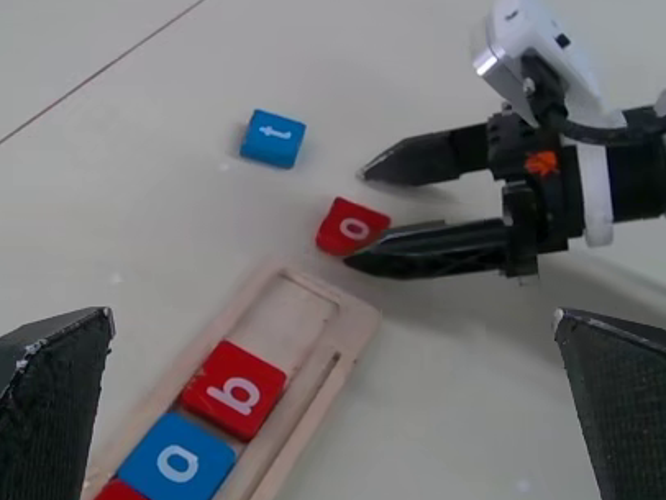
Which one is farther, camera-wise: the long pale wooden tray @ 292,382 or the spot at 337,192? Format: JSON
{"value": "spot at 337,192"}
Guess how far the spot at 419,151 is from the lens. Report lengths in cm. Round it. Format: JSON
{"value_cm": 34}
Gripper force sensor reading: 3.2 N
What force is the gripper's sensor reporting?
The gripper's force sensor reports 3.2 N.
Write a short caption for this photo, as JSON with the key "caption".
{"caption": "A robot gripper beside letter tiles and a wooden tray on a pale surface"}
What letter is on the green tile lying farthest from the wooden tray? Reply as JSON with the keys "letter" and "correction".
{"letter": "t", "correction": "That tile is blue, not green."}
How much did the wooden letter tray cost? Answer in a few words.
Can't tell from the photo.
